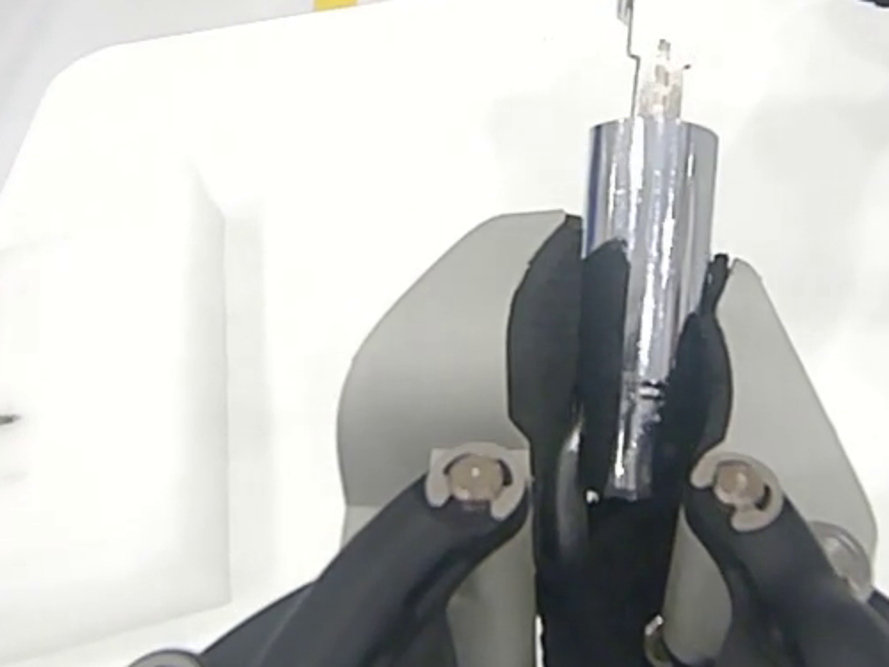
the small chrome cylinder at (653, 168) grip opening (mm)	14
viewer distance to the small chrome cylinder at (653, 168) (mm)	116
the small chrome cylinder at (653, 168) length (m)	0.051
